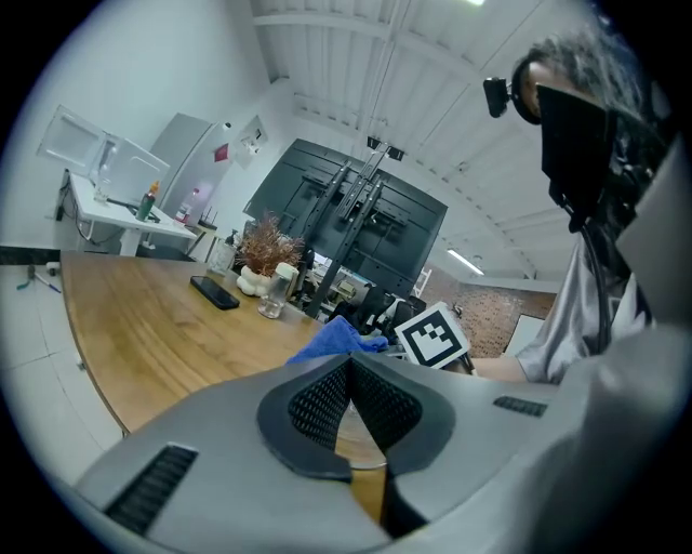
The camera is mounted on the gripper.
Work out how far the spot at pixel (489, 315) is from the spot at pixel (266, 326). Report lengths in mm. 4781 mm
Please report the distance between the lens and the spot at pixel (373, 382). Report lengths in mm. 81 mm
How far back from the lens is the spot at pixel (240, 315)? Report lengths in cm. 36.8 cm
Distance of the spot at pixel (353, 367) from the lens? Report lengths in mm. 99 mm
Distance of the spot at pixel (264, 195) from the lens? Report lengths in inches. 37.2 in
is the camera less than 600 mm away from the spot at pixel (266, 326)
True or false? true
